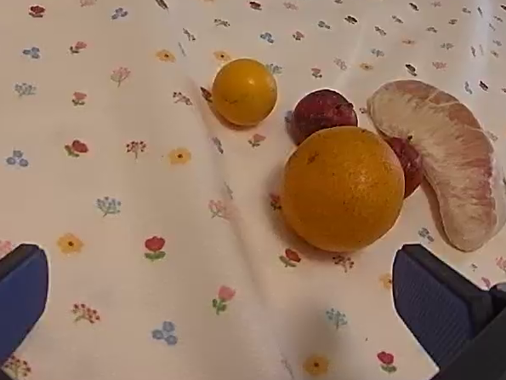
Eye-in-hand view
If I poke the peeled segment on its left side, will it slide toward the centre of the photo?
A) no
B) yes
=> A
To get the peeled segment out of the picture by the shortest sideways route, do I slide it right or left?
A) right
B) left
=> A
